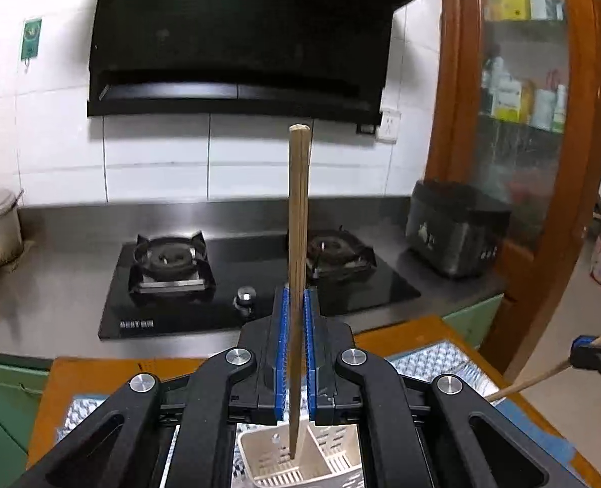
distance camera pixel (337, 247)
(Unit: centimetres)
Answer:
Maybe 86.5 cm.
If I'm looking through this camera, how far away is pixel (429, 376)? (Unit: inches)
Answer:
Depth: 18.0 in.
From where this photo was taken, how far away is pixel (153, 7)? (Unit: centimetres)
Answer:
Maybe 55.2 cm.
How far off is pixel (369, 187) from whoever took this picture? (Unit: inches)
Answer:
Pixel (369, 187) sits about 44.1 in away.
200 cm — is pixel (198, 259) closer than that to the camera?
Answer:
yes
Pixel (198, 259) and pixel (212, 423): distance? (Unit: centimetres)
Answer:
Just about 70.0 cm.
